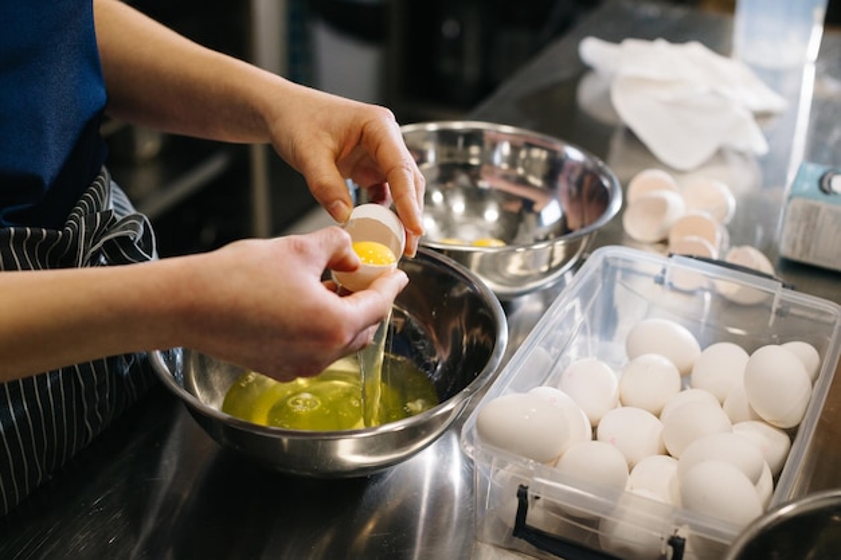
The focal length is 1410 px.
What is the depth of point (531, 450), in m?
0.838
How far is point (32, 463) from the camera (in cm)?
86.0
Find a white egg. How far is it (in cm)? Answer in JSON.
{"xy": [724, 453], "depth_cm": 83.3}
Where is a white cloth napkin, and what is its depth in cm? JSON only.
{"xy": [684, 98], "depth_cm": 136.8}
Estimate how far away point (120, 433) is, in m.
0.926
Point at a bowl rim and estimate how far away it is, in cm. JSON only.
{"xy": [364, 430], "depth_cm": 81.7}
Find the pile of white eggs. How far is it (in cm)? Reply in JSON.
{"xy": [667, 421], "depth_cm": 89.2}
